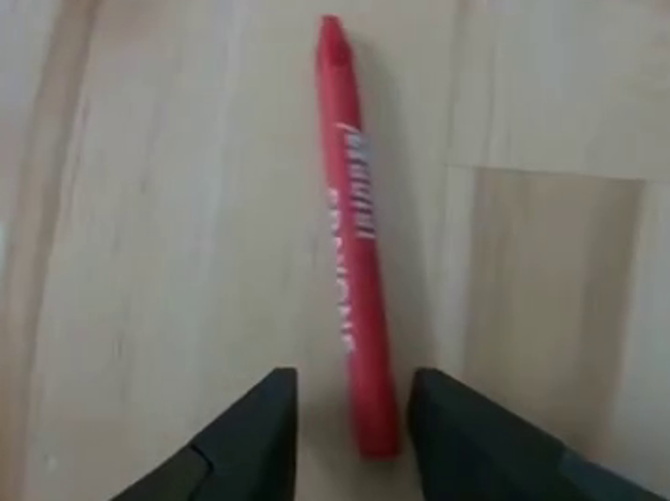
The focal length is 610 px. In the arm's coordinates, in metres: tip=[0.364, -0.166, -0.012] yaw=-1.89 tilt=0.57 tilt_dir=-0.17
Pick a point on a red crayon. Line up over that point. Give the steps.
Red crayon: at (350, 234)
Going straight down, the gripper lands at: (366, 400)
Offset right in the picture ≈ -0.002 m
Offset up in the picture ≈ 0.030 m
Picture right, in the arm's axes = (cos(yaw), sin(yaw)) = (cos(-1.89), sin(-1.89)) = (-0.314, -0.949)
Picture up, in the arm's axes = (-sin(yaw), cos(yaw)) = (0.949, -0.314)
Move = offset right * picture right + offset up * picture up = -0.002 * (-0.314, -0.949) + 0.030 * (0.949, -0.314) = (0.029, -0.008) m
Target = tip + move = (0.364, -0.166) + (0.029, -0.008) = (0.393, -0.174) m
Length of the move = sqrt(0.029^2 + (-0.008)^2) = 0.030 m
Lined up before moving (within 0.02 m)? 0.030 >= 0.02, so no
